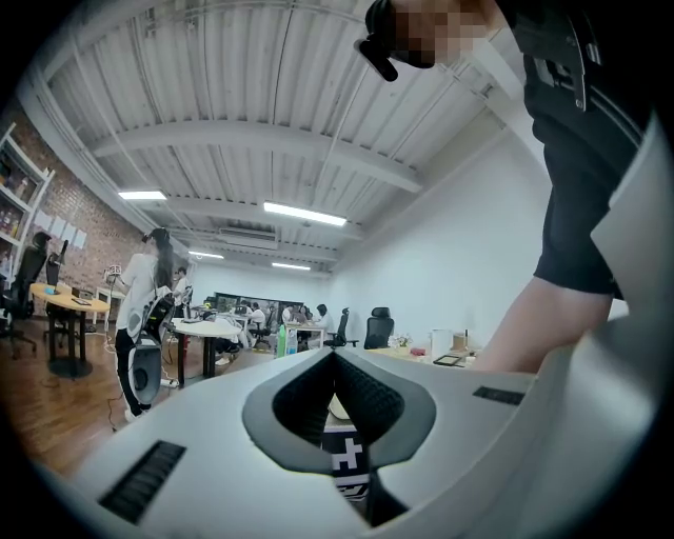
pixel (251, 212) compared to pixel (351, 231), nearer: pixel (251, 212)
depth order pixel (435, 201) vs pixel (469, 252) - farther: pixel (435, 201)
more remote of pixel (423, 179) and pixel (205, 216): pixel (205, 216)
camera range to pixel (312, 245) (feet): 15.6
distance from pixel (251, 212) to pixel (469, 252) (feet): 11.4
